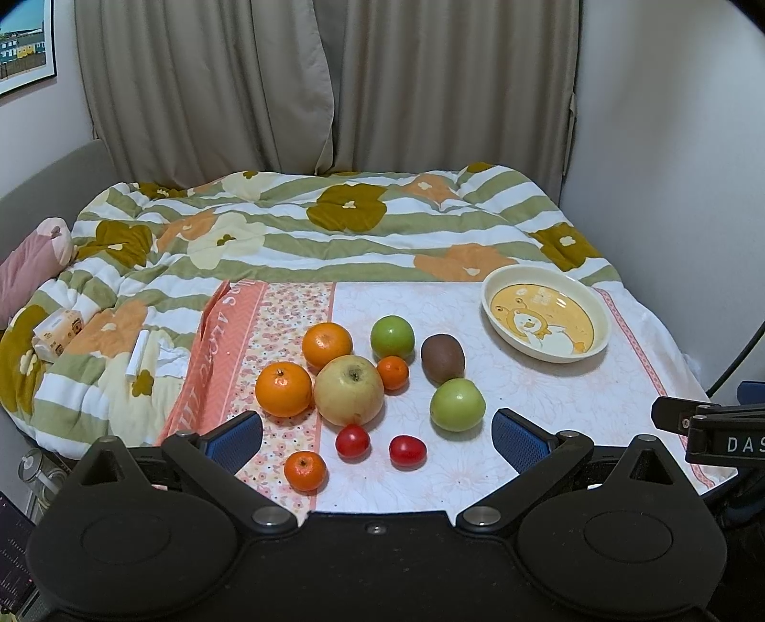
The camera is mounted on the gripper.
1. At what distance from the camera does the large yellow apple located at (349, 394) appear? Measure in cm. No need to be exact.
33 cm.
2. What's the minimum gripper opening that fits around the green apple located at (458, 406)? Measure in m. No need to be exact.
Looks like 0.05 m.
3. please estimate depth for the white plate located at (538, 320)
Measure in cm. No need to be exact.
The depth is 47 cm.
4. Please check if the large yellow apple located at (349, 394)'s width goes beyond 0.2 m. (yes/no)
no
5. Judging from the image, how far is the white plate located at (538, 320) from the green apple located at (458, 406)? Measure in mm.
Roughly 222 mm.
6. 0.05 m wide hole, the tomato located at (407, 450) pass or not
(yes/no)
yes
